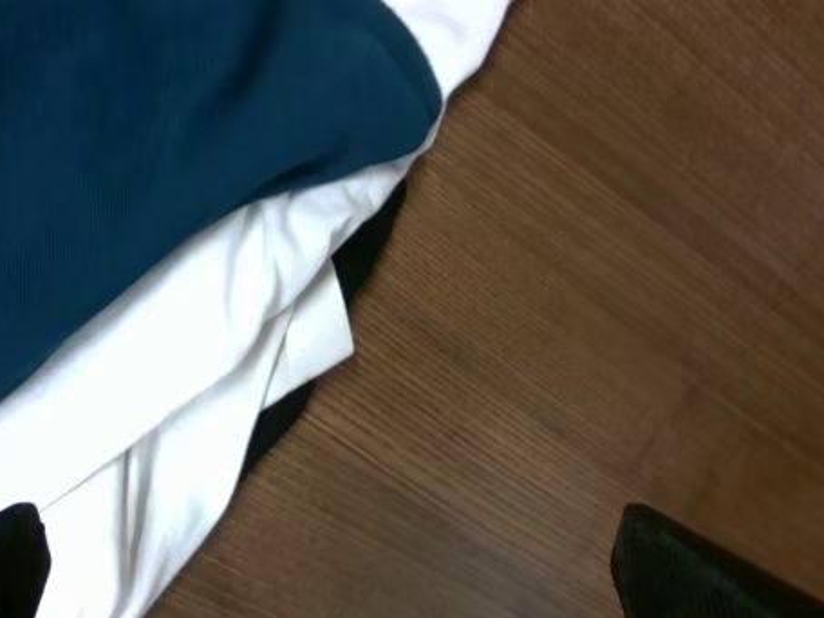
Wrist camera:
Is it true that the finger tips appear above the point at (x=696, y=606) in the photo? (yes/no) yes
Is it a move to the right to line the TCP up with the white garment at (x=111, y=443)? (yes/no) no
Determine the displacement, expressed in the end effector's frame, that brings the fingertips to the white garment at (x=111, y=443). left 2.5 inches; down 1.2 inches; forward 2.5 inches
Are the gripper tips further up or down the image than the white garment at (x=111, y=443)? down
